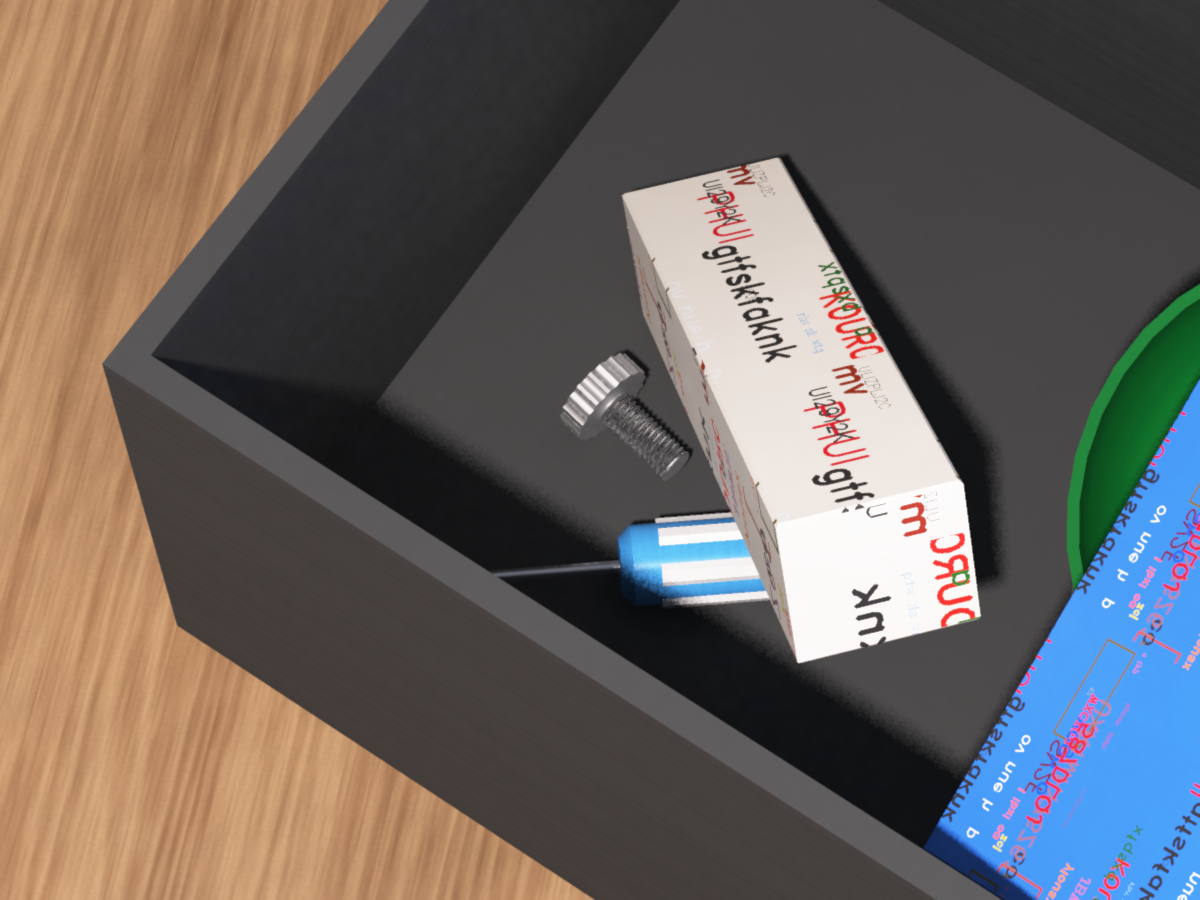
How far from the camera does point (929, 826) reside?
3.031 ft

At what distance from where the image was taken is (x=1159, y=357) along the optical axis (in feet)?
2.873

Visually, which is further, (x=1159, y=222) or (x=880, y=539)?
(x=1159, y=222)

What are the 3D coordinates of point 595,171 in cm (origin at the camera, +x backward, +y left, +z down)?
(-99.0, 0.1, -7.5)

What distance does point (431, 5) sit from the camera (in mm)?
824

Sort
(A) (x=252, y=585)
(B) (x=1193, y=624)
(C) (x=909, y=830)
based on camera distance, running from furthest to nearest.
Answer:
1. (C) (x=909, y=830)
2. (A) (x=252, y=585)
3. (B) (x=1193, y=624)

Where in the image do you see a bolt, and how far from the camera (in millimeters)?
[621,415], 947 millimeters

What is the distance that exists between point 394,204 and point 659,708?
0.177m

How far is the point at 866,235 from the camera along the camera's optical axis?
984 mm

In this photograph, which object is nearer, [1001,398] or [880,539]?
[880,539]

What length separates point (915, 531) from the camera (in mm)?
815

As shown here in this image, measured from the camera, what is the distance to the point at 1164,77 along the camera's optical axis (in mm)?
953

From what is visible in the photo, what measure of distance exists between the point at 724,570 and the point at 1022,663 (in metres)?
0.081

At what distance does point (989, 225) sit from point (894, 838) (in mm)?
278

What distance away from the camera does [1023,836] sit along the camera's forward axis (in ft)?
2.573

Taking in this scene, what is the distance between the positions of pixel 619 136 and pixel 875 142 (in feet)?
0.226

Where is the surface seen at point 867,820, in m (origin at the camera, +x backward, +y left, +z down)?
(-0.751, -0.054, 0.075)

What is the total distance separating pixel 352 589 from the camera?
815mm
